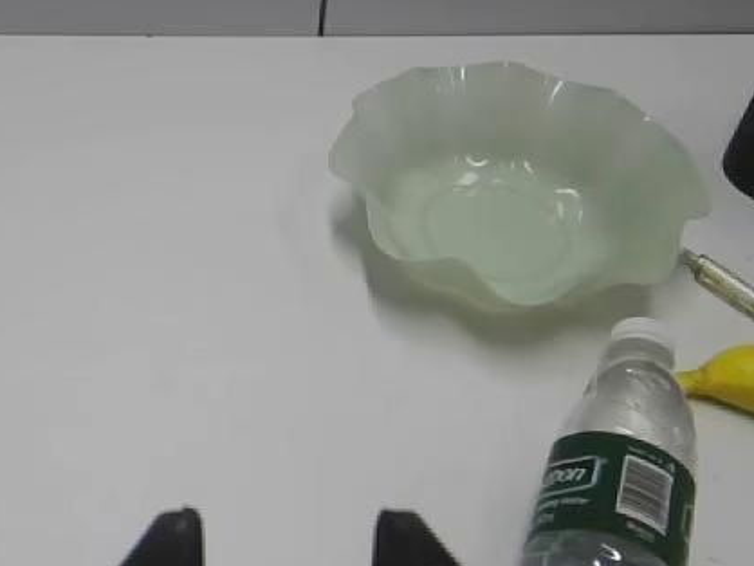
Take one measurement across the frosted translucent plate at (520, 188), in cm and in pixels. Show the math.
Physical size ≈ 19.4 cm
Opposite edges: (360, 196), (696, 171)
Size in pixels = √((696 − 360)² + (196 − 171)²) = 337 px
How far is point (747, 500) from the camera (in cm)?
42.1
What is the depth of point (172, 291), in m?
0.501
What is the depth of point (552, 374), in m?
0.470
